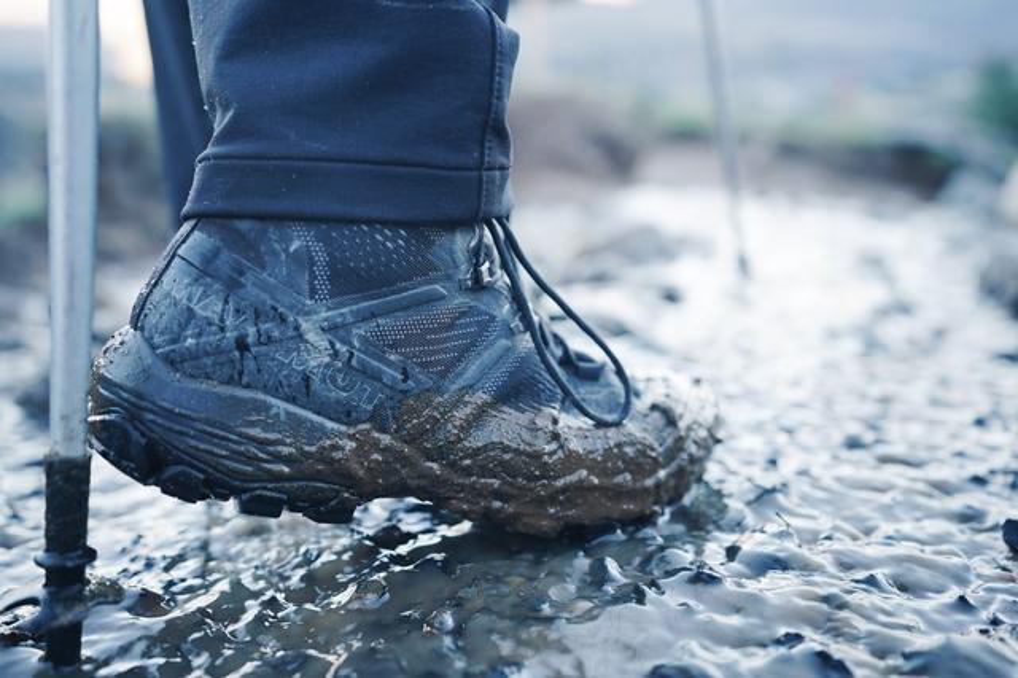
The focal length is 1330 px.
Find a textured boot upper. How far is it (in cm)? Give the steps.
Position in the image: (341, 317)
Opposite edges: (147, 292), (532, 342)
Span in the image = sqrt((532 - 147)^2 + (342 - 292)^2) = 388 px
Physical span ≈ 18.1 cm
Depth = focal length * physical span / span in the image = 1330 * 18.1 / 388 = 62.0 cm
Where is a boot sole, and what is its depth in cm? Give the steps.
Position in the image: (342, 457)
Opposite edges: (89, 419), (676, 495)
Span in the image = sqrt((676 - 89)^2 + (495 - 419)^2) = 592 px
Physical span ≈ 27.2 cm
Depth = focal length * physical span / span in the image = 1330 * 27.2 / 592 = 61.1 cm
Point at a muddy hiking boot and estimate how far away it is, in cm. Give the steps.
Position in the image: (380, 382)
Opposite edges: (108, 344), (714, 435)
Span in the image = sqrt((714 - 108)^2 + (435 - 344)^2) = 613 px
Physical span ≈ 28.7 cm
Depth = focal length * physical span / span in the image = 1330 * 28.7 / 613 = 62.3 cm
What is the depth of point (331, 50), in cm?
60.6
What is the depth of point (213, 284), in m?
0.61
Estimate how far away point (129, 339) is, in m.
0.61
